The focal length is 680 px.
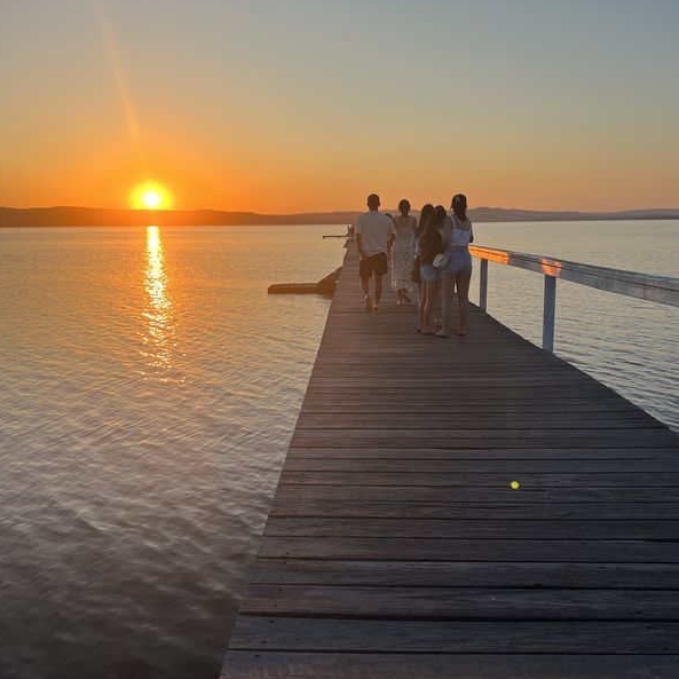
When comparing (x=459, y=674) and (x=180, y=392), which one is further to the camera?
(x=180, y=392)

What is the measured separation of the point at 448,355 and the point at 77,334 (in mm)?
19473

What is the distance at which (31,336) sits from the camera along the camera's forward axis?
2450cm

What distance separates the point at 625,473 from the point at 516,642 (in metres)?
2.13

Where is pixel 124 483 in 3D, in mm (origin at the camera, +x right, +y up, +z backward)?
(-3131, -2099, -9878)

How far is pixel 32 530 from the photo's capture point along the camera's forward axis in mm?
8418

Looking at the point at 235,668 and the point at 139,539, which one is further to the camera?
the point at 139,539

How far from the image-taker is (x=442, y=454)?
476cm

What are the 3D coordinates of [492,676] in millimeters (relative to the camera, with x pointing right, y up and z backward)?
(526, -1154, -2320)

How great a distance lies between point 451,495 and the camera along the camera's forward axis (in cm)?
398

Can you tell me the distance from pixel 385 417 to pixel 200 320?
24682 millimetres

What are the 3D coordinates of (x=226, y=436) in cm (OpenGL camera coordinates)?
(-203, -174, -1214)

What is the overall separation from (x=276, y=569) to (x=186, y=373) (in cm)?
1507

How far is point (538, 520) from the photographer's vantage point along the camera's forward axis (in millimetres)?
3619

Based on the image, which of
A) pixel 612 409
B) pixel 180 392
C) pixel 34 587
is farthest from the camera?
pixel 180 392

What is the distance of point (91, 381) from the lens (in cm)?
1667

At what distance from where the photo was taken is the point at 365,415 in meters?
5.79

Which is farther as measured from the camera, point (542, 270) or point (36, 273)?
point (36, 273)

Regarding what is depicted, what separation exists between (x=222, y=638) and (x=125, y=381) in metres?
11.5

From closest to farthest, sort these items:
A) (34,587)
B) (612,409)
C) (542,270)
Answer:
(612,409)
(34,587)
(542,270)

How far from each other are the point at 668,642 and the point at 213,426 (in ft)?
35.8

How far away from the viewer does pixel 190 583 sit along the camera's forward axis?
23.5ft

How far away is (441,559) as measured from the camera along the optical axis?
3.19 metres
